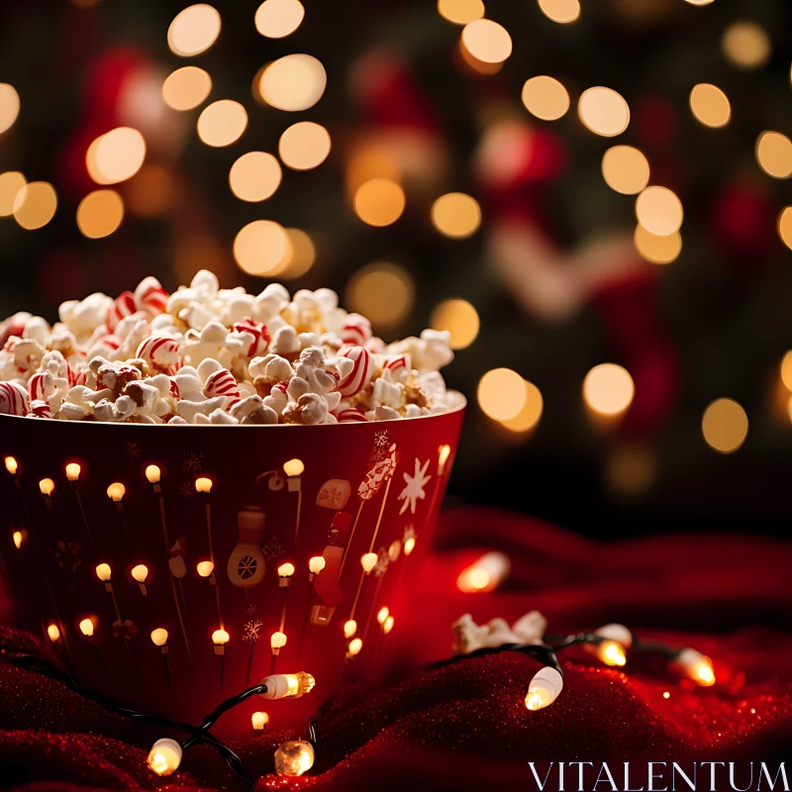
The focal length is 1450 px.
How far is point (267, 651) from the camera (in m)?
0.575
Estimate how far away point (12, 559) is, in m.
0.586
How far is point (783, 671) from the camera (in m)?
0.657
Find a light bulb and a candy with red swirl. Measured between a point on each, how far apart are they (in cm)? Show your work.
Light bulb: at (287, 685), depth ≈ 56.9 cm
Candy with red swirl: at (356, 371), depth ≈ 57.7 cm
Difference across the image ≈ 12.7 cm
Depth difference = 57.7 - 56.9 = 0.8 cm
Distance = √(difference across the image² + depth difference²) = √(12.7² + 0.8²) = 12.7 cm
